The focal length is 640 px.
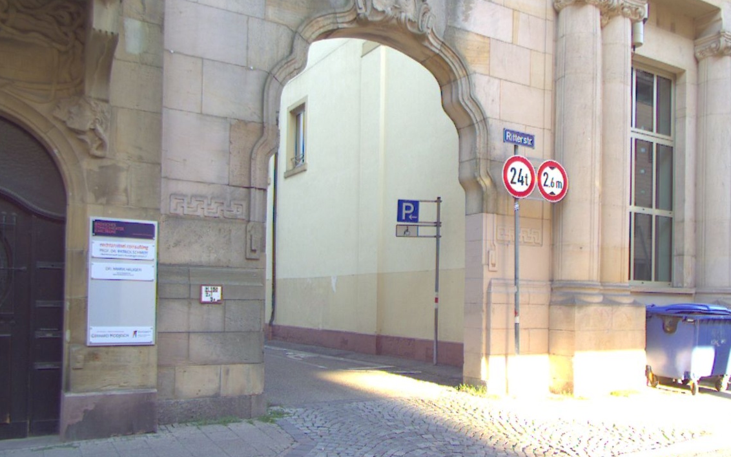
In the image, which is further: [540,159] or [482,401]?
[540,159]

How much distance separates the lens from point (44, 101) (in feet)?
19.8

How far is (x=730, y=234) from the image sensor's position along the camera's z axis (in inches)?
467

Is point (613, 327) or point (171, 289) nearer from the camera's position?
point (171, 289)

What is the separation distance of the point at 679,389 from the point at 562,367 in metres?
2.09

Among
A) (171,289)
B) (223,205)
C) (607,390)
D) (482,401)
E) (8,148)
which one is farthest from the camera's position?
(8,148)

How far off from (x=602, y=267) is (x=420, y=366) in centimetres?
346

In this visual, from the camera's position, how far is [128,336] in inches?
245

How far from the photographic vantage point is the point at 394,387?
8.87 metres

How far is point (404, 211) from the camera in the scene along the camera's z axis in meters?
12.0

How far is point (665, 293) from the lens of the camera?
1124 cm

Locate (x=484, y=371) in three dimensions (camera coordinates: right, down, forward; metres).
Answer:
(1.70, 1.98, 8.97)

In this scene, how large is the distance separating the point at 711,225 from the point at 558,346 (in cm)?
433

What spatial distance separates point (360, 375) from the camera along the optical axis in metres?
9.89

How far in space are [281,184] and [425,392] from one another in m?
11.1

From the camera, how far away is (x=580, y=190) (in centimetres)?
959

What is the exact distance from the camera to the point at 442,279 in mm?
12004

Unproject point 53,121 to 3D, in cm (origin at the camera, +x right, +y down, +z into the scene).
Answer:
(-292, -96, 605)

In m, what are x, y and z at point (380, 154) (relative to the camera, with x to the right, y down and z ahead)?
(0.33, -1.53, 14.08)

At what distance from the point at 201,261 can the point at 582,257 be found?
5639 millimetres

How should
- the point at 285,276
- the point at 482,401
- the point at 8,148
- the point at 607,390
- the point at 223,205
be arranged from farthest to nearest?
the point at 285,276 > the point at 8,148 > the point at 607,390 > the point at 482,401 > the point at 223,205

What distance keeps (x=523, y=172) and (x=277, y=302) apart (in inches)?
429

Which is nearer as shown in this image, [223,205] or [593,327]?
[223,205]
